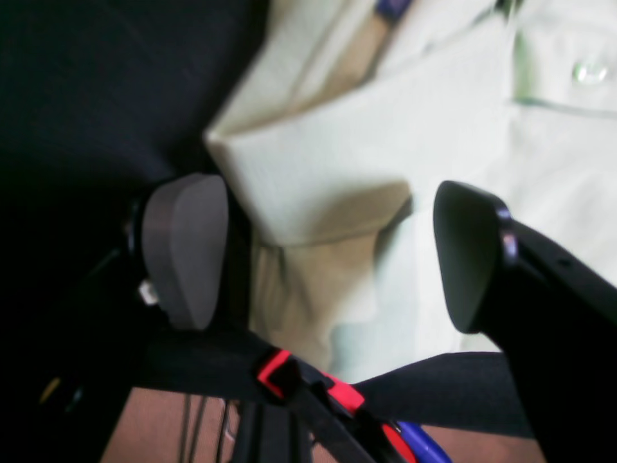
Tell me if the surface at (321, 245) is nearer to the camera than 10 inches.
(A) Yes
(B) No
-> (A) Yes
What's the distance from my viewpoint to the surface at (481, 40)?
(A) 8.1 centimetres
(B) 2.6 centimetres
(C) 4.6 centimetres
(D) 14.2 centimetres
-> (D) 14.2 centimetres
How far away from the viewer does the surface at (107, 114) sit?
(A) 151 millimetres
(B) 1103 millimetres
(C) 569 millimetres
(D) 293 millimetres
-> (A) 151 millimetres
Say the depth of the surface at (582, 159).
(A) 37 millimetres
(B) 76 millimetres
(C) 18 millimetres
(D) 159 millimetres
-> (D) 159 millimetres
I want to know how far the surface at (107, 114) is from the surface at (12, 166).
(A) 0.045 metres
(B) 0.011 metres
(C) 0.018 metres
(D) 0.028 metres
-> (A) 0.045 metres
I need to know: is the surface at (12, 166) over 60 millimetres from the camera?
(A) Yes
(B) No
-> (A) Yes
